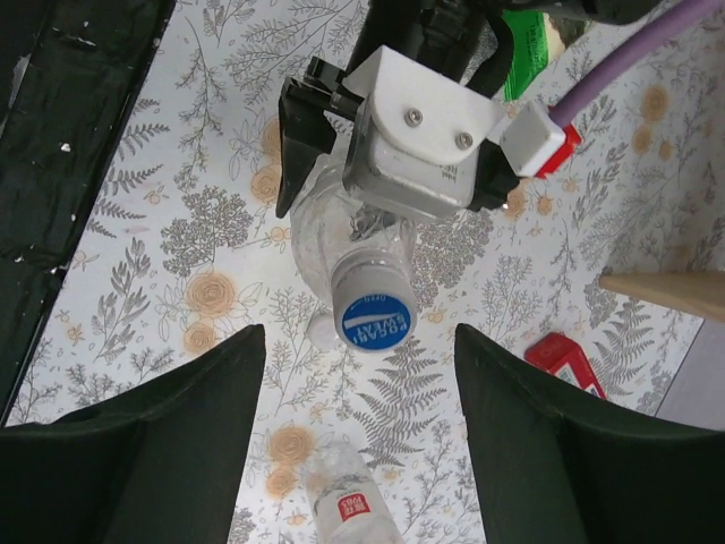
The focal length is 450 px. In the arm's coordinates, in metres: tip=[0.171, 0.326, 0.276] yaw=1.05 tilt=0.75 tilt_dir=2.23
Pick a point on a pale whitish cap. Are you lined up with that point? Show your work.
Pale whitish cap: at (374, 297)
Spot straight below the gripper: (352, 328)
Offset right in the picture ≈ 0.006 m
Offset up in the picture ≈ 0.012 m
Picture right, in the arm's axes = (cos(yaw), sin(yaw)) = (cos(1.05), sin(1.05)) = (0.498, 0.867)
Picture up, in the arm's axes = (-sin(yaw), cos(yaw)) = (-0.867, 0.498)
Move = offset right · picture right + offset up · picture up = 0.006 · (0.498, 0.867) + 0.012 · (-0.867, 0.498) = (-0.007, 0.011) m
New position = tip + move = (0.171, 0.326) + (-0.007, 0.011) = (0.164, 0.337) m
Length of the move = √((-0.007)² + 0.011²) = 0.013 m
Lined up (within 0.02 m)? 0.013 < 0.02, so yes
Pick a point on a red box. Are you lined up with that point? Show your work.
Red box: at (557, 356)
Spot straight below the gripper: (352, 328)
Offset right in the picture ≈ 0.298 m
Offset up in the picture ≈ -0.128 m
Picture right, in the arm's axes = (cos(yaw), sin(yaw)) = (cos(1.05), sin(1.05)) = (0.498, 0.867)
Picture up, in the arm's axes = (-sin(yaw), cos(yaw)) = (-0.867, 0.498)
Move = offset right · picture right + offset up · picture up = 0.298 · (0.498, 0.867) + (-0.128) · (-0.867, 0.498) = (0.259, 0.195) m
New position = tip + move = (0.171, 0.326) + (0.259, 0.195) = (0.430, 0.521) m
Length of the move = √(0.259² + 0.195²) = 0.324 m
Lined up (within 0.02 m)? 0.324 ≥ 0.02, so no
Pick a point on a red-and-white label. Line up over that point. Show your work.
Red-and-white label: at (354, 504)
Spot straight below the gripper: (352, 328)
Offset right in the picture ≈ 0.052 m
Offset up in the picture ≈ -0.209 m
Picture right, in the arm's axes = (cos(yaw), sin(yaw)) = (cos(1.05), sin(1.05)) = (0.498, 0.867)
Picture up, in the arm's axes = (-sin(yaw), cos(yaw)) = (-0.867, 0.498)
Move = offset right · picture right + offset up · picture up = 0.052 · (0.498, 0.867) + (-0.209) · (-0.867, 0.498) = (0.207, -0.059) m
New position = tip + move = (0.171, 0.326) + (0.207, -0.059) = (0.378, 0.267) m
Length of the move = √(0.207² + (-0.059)²) = 0.215 m
Lined up already (within 0.02 m)? 0.215 ≥ 0.02, so no
